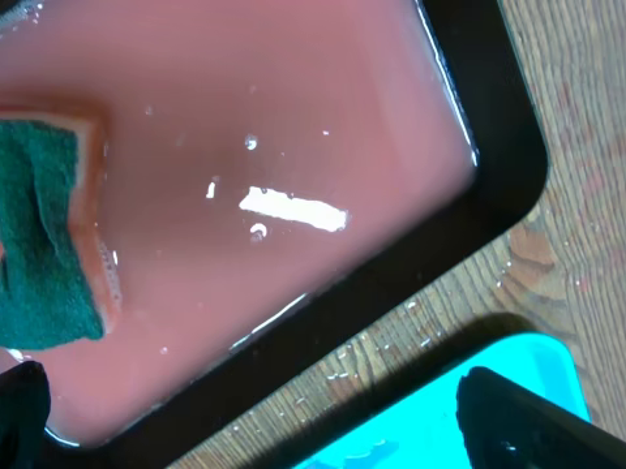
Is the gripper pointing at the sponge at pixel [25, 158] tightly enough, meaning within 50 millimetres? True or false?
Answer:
false
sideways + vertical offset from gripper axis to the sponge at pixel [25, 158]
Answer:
left: 80 millimetres, then up: 31 millimetres
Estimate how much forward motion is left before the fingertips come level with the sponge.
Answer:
75 millimetres
